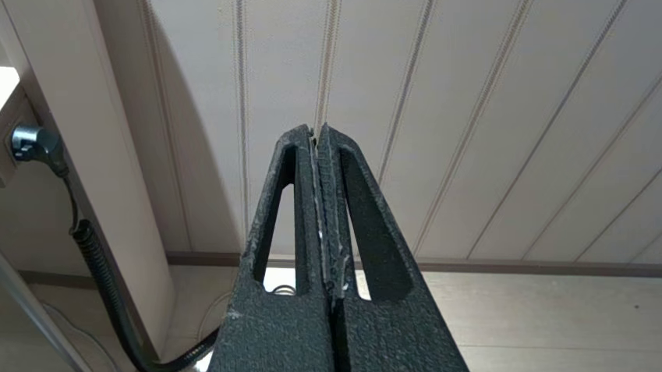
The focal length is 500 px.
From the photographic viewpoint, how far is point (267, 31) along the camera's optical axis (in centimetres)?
65.0

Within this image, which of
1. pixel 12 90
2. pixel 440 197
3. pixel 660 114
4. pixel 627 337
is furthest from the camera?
pixel 627 337

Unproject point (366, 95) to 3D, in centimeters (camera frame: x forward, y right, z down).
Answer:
(73.3, 4.7, -13.2)

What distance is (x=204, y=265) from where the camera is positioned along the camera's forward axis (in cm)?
114.7

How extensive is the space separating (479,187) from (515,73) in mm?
245

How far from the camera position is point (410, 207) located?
943mm

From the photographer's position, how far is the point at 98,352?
100.4 cm

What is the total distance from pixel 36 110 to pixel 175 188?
0.487 metres

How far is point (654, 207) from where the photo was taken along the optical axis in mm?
891

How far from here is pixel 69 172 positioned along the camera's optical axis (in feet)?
1.687

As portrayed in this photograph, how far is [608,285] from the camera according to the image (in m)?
1.164

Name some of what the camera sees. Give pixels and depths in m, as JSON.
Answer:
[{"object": "panelled wall", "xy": [472, 33], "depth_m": 0.641}]

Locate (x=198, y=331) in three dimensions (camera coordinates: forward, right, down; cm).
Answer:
(105.8, -28.5, 30.9)

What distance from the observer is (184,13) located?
62.7cm

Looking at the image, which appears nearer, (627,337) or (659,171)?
(659,171)

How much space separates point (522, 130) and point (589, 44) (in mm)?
157

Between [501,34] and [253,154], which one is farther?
[253,154]

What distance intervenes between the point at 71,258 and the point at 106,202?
0.512 metres
